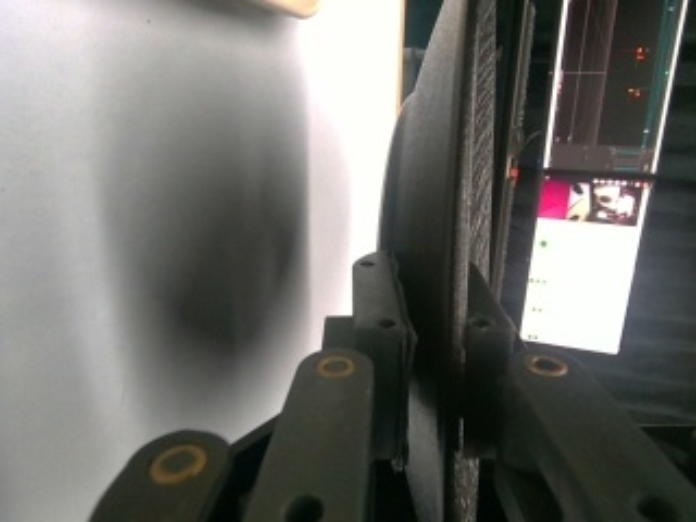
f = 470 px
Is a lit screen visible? yes
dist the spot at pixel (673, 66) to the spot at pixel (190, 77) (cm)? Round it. 167
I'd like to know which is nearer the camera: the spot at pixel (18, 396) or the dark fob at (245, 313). not in view
